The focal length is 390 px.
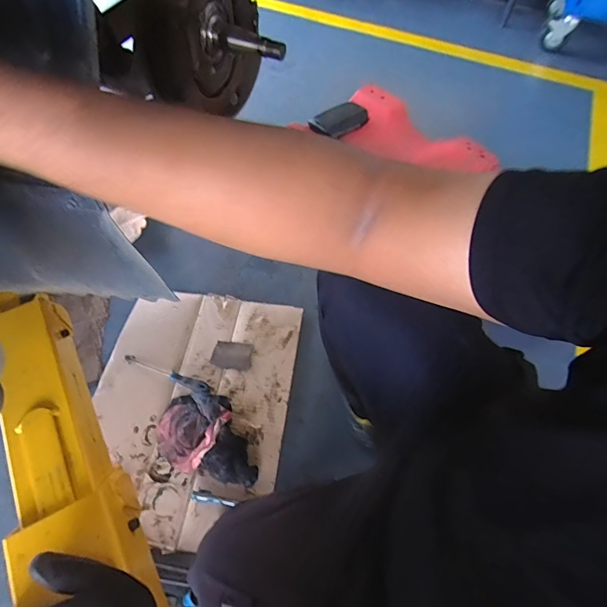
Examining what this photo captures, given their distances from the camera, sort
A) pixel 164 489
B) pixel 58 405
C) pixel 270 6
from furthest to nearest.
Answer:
pixel 270 6 > pixel 164 489 > pixel 58 405

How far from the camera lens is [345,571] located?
46.9cm

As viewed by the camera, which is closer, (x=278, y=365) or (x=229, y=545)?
(x=229, y=545)

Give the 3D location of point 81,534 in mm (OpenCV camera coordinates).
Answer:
(-221, 229, 384)

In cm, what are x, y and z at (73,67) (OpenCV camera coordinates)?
(-17.0, -17.5, 28.2)

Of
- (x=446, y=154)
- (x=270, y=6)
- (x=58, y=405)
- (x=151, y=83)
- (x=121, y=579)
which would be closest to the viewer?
(x=121, y=579)

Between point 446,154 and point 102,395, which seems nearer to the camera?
point 102,395

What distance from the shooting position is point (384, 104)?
1.360 metres

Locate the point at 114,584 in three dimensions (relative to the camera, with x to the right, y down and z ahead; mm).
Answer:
(-168, 249, 343)

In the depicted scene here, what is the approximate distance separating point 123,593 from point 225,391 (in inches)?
22.52

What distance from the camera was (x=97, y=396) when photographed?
2.852ft

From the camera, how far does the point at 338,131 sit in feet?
4.459

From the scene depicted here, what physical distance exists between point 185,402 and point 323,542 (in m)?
0.493

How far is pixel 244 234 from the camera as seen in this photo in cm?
25.9

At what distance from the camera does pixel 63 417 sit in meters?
0.464

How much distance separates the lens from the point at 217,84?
0.701 metres

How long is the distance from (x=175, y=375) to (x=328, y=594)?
1.901 ft

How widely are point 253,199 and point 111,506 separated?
0.377m

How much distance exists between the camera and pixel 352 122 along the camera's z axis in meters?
1.352

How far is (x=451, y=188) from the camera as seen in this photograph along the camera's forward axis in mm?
262

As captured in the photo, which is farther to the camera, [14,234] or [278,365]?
[278,365]

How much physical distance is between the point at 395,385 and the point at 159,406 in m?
0.596

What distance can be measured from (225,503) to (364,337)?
494mm
